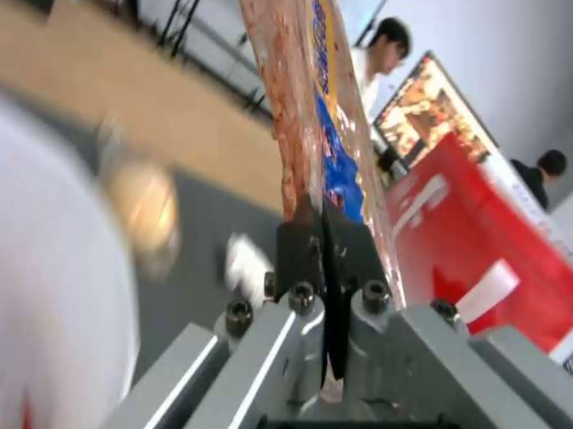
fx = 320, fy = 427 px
Please determine whether the spot at pixel (316, 288) is closer to the camera than the spot at pixel (190, 268). Return a boolean.
True

Please determine whether the spot at pixel (56, 391) is closer to the camera than the spot at pixel (31, 261). Return a boolean.
True

Please determine whether the spot at pixel (203, 15) is closer to the camera than the spot at pixel (27, 106). Return a boolean.
False

Is the gap between the camera and the spot at pixel (431, 192) smaller than 60 centimeters? Return a boolean.
True

What's the distance between the spot at pixel (190, 268) and the spot at pixel (31, 261)? [centimeters] Leave out the unit.
17

Estimate the real-world distance between the spot at pixel (316, 288) and the spot at pixel (27, 106). [centimeters] Leave out the unit.
38

Taking depth into account, what's the distance between the spot at pixel (203, 15) and the spot at pixel (431, 192)? [centimeters] Leave out the unit.
282

